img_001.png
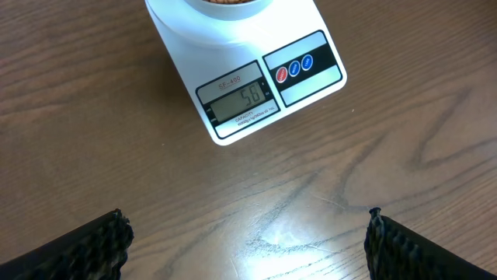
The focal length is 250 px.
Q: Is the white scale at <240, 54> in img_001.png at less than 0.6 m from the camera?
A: Yes
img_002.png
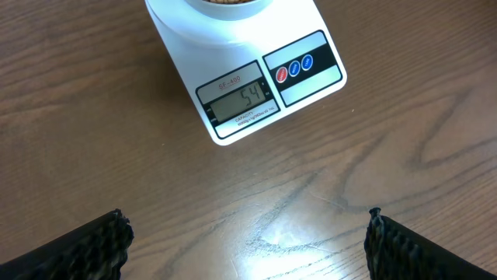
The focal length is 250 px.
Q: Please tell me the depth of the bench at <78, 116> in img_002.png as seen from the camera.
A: Approximately 0.26 m
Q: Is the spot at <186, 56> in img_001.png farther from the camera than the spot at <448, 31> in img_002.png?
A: No
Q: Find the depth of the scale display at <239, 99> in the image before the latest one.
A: Approximately 0.25 m
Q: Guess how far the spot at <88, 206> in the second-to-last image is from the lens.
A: Approximately 0.25 m
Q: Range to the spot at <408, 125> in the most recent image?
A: Approximately 0.27 m
